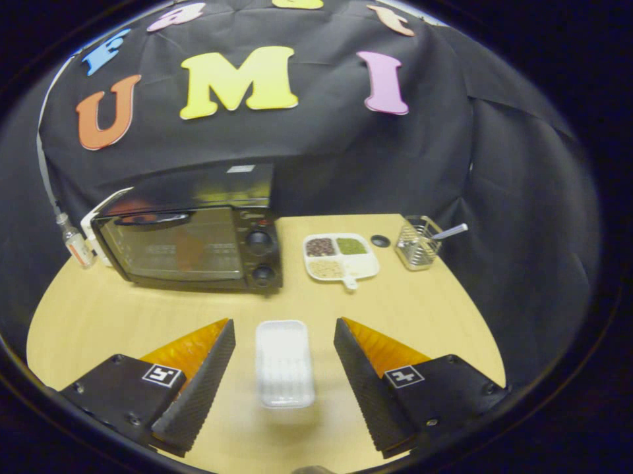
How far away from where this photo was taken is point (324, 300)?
375mm

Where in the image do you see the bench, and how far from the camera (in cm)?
(427, 316), 33.6 cm

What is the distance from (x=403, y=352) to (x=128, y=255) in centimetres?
43.5

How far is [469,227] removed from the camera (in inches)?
27.61

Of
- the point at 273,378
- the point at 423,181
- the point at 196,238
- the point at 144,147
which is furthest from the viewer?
the point at 423,181

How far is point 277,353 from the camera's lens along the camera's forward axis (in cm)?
25.4

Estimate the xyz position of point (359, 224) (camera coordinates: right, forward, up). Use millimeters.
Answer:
(129, 624, 41)

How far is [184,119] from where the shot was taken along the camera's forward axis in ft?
1.474

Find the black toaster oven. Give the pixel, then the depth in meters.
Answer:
(193,247), 0.288 meters

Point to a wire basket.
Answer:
(418, 246)

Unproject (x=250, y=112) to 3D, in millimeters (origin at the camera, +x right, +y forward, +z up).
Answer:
(-176, 495, 423)

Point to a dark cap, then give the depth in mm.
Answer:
(380, 241), 541 mm

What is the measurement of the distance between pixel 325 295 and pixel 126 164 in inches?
30.07

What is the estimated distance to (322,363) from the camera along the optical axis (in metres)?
0.254

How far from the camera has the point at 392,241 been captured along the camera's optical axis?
550 millimetres

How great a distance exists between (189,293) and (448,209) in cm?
95.1

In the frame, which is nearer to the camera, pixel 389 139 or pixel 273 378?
pixel 273 378

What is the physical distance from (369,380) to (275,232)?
9.73 inches

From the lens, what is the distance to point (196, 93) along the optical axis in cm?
40.9

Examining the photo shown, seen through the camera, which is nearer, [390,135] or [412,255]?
[412,255]

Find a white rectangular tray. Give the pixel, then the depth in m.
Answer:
(283,363), 0.243 m

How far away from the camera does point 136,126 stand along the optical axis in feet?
1.277
